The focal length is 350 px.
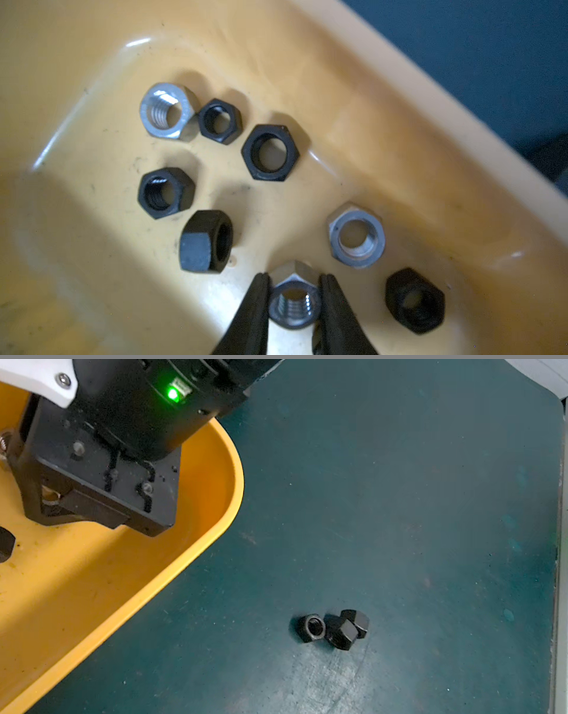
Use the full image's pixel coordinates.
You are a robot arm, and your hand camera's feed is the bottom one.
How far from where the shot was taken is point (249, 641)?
23.5 cm

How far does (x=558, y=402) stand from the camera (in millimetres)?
633

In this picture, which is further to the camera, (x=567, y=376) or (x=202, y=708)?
(x=567, y=376)

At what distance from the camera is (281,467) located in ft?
1.027

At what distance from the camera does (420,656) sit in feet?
0.993

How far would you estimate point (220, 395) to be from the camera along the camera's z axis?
129 mm

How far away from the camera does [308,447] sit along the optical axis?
1.112ft

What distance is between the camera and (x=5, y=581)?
0.571 feet

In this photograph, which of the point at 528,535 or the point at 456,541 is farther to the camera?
the point at 528,535

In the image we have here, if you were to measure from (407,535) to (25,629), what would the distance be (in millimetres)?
318

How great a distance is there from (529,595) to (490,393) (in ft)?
0.894

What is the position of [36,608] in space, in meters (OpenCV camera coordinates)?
(-0.143, 0.038, 0.177)

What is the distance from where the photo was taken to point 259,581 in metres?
0.258

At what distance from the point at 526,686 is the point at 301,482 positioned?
0.262 meters

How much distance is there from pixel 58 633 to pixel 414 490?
0.341 metres

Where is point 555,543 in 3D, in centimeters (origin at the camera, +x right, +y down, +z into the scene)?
(30.1, 1.2, 46.6)

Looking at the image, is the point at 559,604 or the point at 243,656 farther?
the point at 559,604
